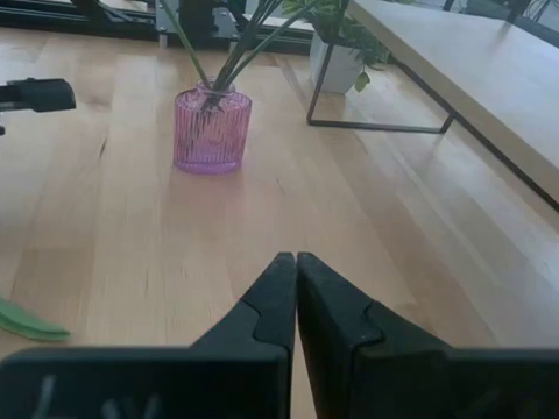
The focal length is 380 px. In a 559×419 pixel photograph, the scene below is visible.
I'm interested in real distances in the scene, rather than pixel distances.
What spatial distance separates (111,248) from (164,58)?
0.347 m

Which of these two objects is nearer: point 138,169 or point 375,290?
point 375,290

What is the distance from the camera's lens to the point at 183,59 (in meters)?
0.526

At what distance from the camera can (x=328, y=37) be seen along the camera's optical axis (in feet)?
1.576

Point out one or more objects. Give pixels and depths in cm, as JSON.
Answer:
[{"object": "shelf", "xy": [543, 105], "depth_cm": 24.4}, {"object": "purple vase", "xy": [211, 132], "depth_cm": 29.8}]

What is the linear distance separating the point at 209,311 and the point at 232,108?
0.519 feet

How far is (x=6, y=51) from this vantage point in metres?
0.444

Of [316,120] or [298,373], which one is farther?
[316,120]

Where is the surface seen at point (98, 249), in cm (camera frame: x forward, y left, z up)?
(26.5, 13.0, -2.9)

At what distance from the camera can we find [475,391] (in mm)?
35

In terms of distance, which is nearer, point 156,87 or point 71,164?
point 71,164

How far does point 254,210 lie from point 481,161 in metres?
0.325

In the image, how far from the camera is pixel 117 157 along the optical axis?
1.127ft

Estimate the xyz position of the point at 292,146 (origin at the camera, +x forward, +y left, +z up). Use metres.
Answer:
(0.423, -0.014, 0.071)

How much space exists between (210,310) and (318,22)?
0.404 m

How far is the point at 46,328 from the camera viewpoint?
213 mm

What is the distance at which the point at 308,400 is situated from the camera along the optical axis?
8.66 inches

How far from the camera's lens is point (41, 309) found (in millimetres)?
223
